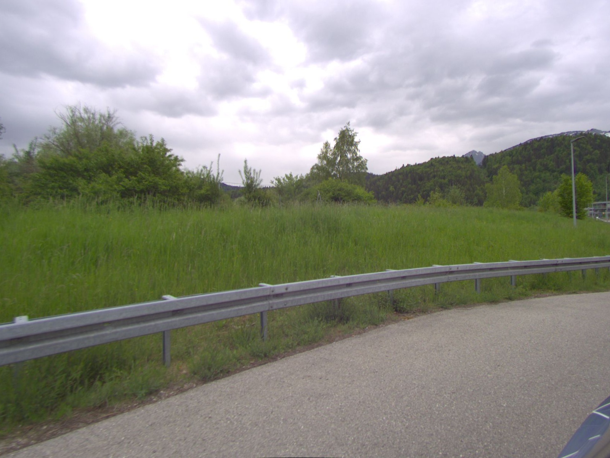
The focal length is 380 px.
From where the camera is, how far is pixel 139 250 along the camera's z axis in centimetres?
668

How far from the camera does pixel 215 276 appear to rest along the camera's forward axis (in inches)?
281

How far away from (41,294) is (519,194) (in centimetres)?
6471

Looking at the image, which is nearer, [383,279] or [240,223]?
[383,279]

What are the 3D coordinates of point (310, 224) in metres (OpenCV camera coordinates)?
(0.14, -0.12, 10.35)

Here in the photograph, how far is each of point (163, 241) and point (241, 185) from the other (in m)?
9.91

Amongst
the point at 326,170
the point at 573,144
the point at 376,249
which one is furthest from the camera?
the point at 326,170

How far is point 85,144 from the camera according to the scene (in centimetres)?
1343

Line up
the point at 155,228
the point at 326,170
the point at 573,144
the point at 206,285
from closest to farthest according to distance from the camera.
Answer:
the point at 206,285 → the point at 155,228 → the point at 573,144 → the point at 326,170

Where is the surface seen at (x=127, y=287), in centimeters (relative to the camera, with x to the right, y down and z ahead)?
(-282, 89, 600)

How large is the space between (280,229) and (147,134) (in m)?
5.97

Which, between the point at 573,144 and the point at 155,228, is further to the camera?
the point at 573,144

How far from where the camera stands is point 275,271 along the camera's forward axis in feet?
26.8

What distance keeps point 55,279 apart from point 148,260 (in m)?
1.62

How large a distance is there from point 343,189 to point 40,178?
16928 mm

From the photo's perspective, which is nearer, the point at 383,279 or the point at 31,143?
the point at 383,279

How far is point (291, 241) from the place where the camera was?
907 cm

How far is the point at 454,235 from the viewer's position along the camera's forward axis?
13355 millimetres

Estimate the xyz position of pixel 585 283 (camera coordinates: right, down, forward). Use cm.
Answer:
(700, 129, 952)

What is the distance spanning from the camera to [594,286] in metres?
9.36

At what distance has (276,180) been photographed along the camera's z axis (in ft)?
60.9

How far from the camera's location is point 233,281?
7187 millimetres

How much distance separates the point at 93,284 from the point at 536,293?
8.61 m
